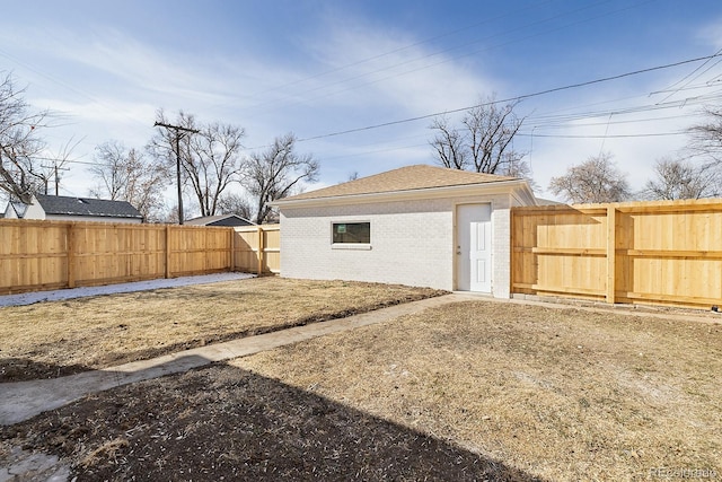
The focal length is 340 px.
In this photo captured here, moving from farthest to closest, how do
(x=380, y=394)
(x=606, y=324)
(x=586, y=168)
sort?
(x=586, y=168) → (x=606, y=324) → (x=380, y=394)

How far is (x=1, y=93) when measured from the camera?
909 cm

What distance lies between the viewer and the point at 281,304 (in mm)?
7227

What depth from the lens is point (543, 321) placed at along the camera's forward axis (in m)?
5.80

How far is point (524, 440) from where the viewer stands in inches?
91.0

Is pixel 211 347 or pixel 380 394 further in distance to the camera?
pixel 211 347

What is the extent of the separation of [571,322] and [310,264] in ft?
26.1

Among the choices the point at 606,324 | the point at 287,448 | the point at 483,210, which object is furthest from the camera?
the point at 483,210

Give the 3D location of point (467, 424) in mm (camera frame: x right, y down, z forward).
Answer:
(794, 1369, 2527)

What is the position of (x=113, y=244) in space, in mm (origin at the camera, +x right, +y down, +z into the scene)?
(-7888, 108, 10812)

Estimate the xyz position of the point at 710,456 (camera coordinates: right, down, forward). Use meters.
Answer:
(2.18, 1.34, 2.12)

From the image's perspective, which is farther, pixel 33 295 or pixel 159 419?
pixel 33 295

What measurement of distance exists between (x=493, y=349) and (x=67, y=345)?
18.3ft

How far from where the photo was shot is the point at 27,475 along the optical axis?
2.00 metres

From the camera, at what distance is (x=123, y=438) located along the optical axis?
234 cm

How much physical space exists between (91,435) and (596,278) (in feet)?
27.1

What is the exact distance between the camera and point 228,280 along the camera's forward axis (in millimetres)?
11883

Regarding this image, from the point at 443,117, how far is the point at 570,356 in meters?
28.3

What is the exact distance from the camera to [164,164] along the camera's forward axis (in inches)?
1184

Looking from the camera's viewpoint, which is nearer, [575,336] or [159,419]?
[159,419]

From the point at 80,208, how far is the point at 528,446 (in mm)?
29946

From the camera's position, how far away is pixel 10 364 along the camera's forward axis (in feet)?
12.7

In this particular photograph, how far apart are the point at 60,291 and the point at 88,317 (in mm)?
4560
